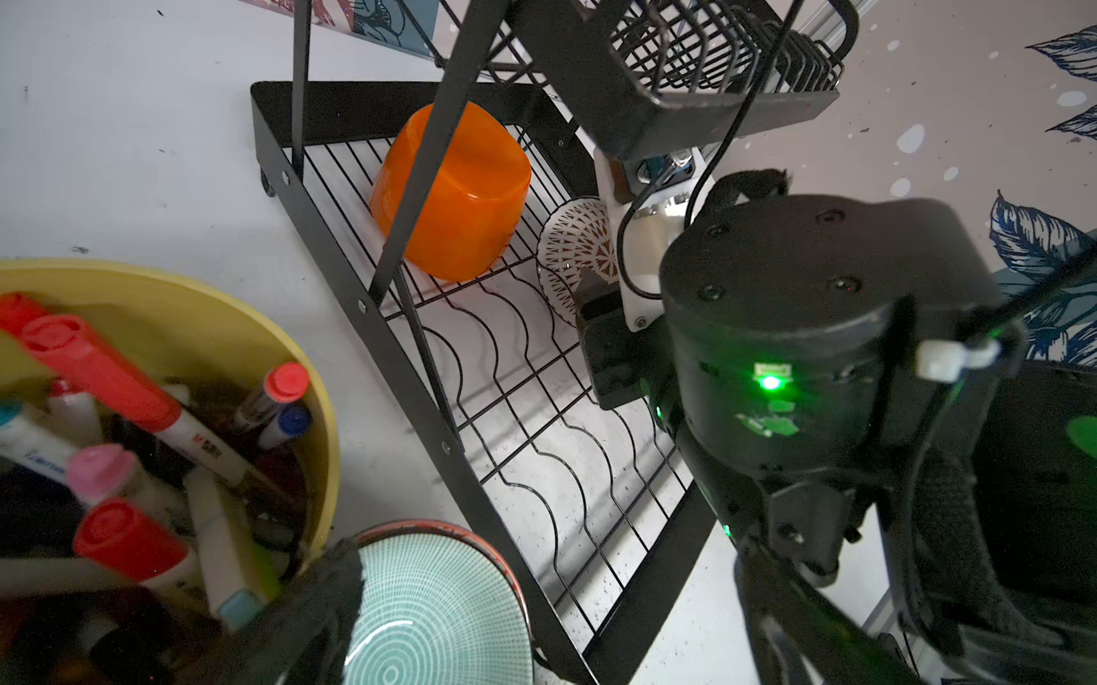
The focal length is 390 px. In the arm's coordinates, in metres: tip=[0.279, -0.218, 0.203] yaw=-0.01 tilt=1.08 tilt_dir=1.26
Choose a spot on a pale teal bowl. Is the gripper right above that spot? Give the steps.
Pale teal bowl: pixel (427, 623)
Spot straight below the gripper: (418, 568)
Error right in the picture: about 0.015 m
Error up in the picture: about -0.022 m
Picture right, in the arm's axes = (cos(yaw), sin(yaw)) = (cos(-0.01), sin(-0.01)) = (1.000, -0.010)
Picture up, in the arm's axes = (-sin(yaw), cos(yaw)) = (0.010, 1.000)
Move = error right * picture right + error up * picture up = 0.015 * (1.000, -0.010) + (-0.022) * (0.010, 1.000) = (0.015, -0.022) m
Goal = tip + move = (0.279, -0.218) + (0.015, -0.022) = (0.294, -0.240) m
Length of the move = sqrt(0.015^2 + (-0.022)^2) = 0.027 m
Lined up (within 0.02 m)? 0.027 >= 0.02, so no
